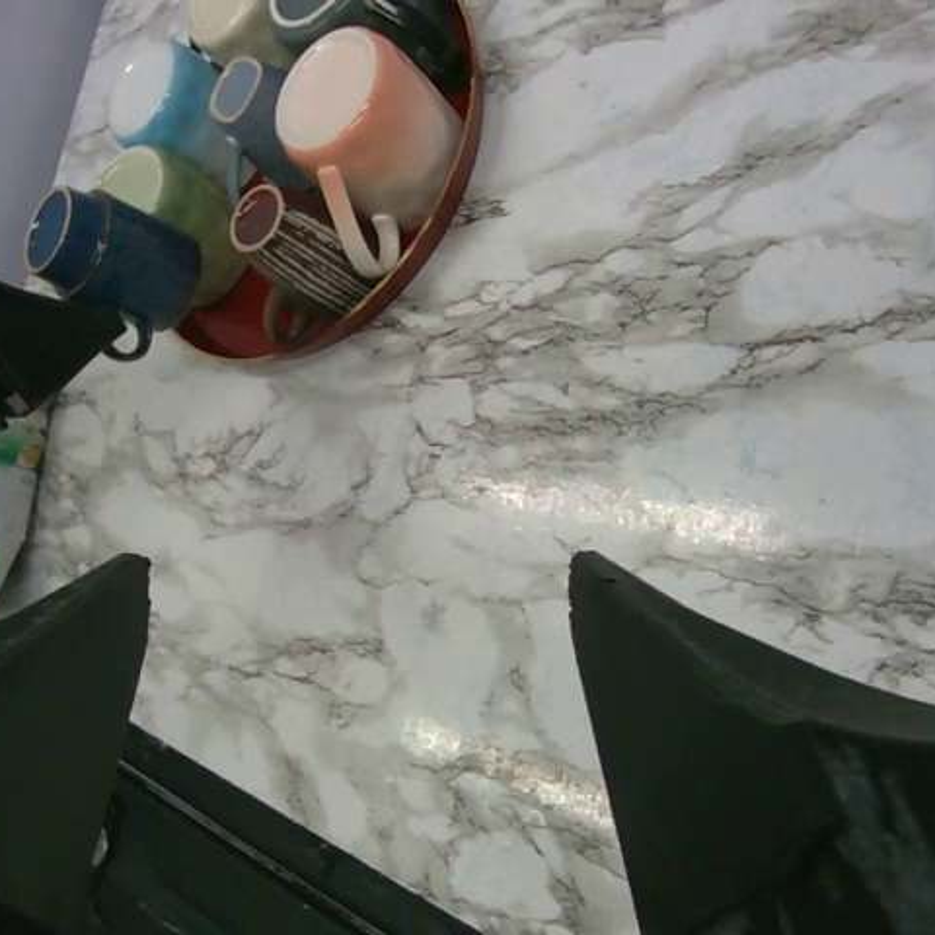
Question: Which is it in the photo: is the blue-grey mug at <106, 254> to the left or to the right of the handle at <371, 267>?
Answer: Left.

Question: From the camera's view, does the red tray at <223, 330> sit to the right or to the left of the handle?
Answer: Left.

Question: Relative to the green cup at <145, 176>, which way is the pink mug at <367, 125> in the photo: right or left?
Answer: Right.

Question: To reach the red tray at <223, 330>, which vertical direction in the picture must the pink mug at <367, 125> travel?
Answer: Down.

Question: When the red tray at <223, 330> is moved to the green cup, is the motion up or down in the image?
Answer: Up.

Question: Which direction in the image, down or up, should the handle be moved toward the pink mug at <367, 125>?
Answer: Up.

